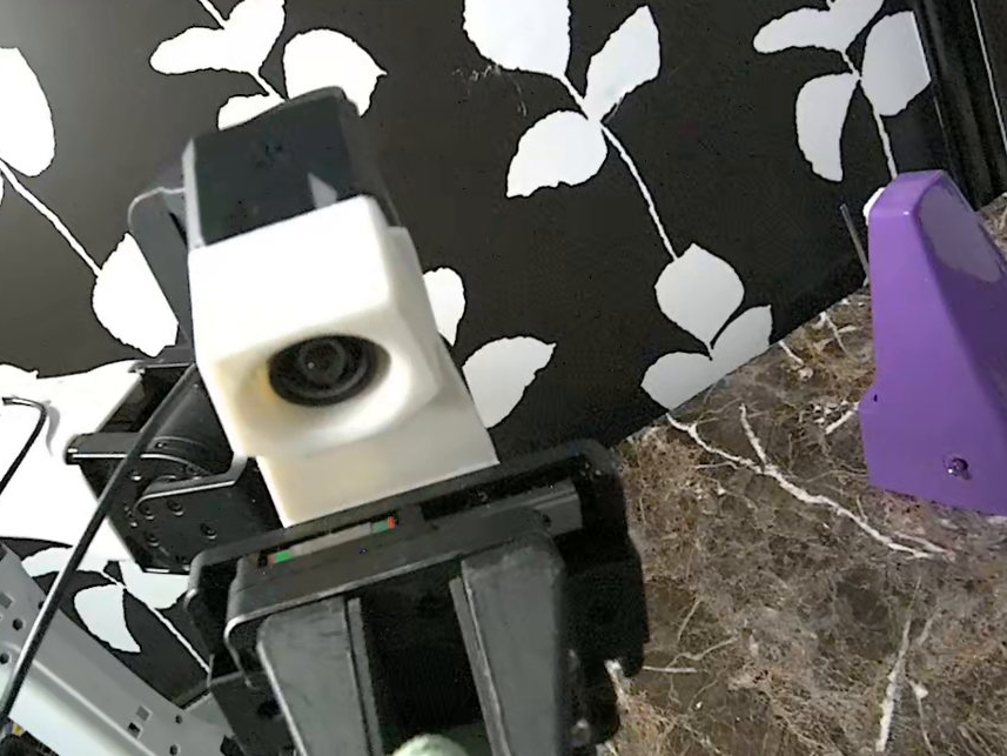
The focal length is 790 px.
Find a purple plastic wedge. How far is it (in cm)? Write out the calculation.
Pixel: (975, 406)
Opposite edges: (975, 510), (987, 234)
Apparent size = √((987 − 975)² + (510 − 234)²) = 276 px
Actual size ≈ 16.1 cm
Depth = focal length × actual size / apparent size = 790 × 16.1 / 276 = 46.1 cm
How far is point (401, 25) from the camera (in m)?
0.64
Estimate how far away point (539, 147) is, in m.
0.69
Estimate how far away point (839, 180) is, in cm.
72.6
